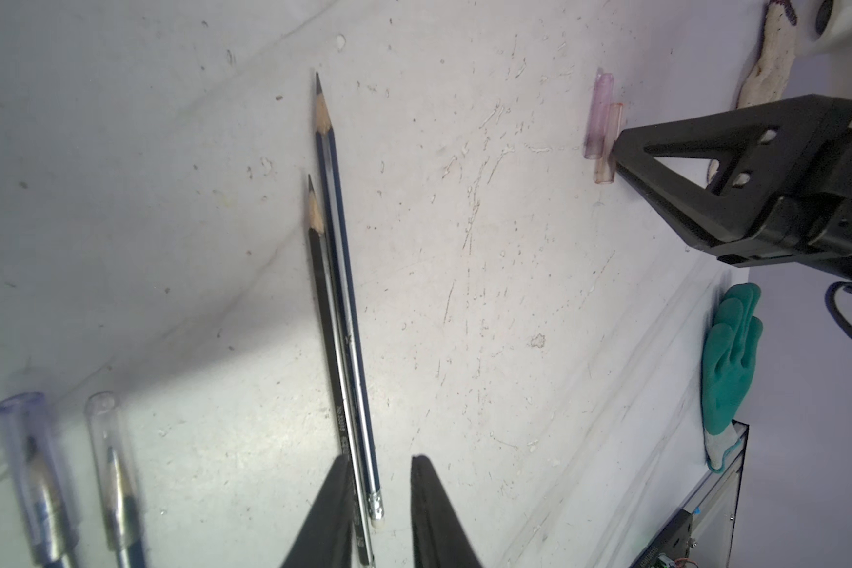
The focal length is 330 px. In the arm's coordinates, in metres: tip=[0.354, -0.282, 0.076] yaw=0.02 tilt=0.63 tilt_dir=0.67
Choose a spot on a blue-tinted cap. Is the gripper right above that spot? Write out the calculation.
Blue-tinted cap: at (30, 446)
Going straight down, the gripper lands at: (322, 400)
Gap right in the picture ≈ -0.090 m
Gap up in the picture ≈ 0.007 m (measured parallel to the ground, though from here the point appears below the landing spot)
Picture right, in the arm's axes = (cos(yaw), sin(yaw)) = (cos(0.02), sin(0.02)) = (1.000, 0.020)
Picture up, in the arm's axes = (-sin(yaw), cos(yaw)) = (-0.020, 1.000)
Move = gap right × picture right + gap up × picture up = -0.090 × (1.000, 0.020) + 0.007 × (-0.020, 1.000) = (-0.090, 0.005) m
New position = tip + move = (0.354, -0.282) + (-0.090, 0.005) = (0.264, -0.277) m
Length of the move = √((-0.090)² + 0.005²) = 0.090 m
Lined up (within 0.02 m)? 0.090 ≥ 0.02, so no
